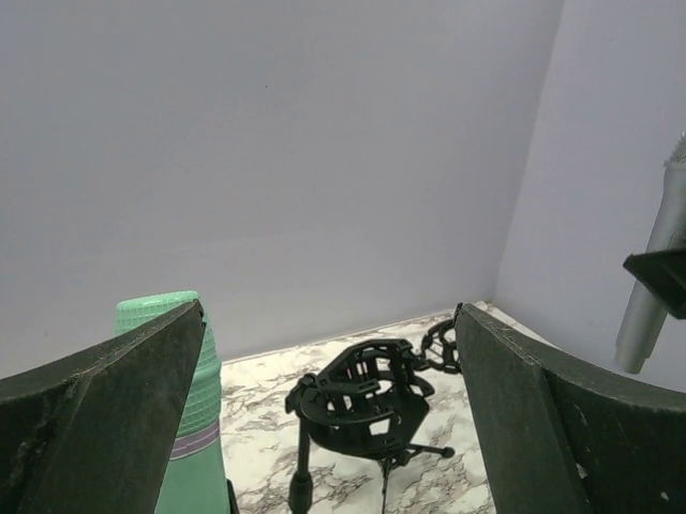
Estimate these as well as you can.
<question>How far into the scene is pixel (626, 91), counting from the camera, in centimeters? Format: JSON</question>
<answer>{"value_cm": 76.8}</answer>
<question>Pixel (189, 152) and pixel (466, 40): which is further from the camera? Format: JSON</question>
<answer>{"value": "pixel (466, 40)"}</answer>
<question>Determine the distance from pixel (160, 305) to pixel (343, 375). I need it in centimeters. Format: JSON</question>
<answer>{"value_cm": 17.6}</answer>
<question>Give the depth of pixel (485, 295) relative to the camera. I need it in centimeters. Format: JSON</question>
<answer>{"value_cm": 110.9}</answer>
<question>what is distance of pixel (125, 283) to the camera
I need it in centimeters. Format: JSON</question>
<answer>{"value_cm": 66.7}</answer>
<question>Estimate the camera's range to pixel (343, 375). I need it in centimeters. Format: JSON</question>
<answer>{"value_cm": 32.7}</answer>
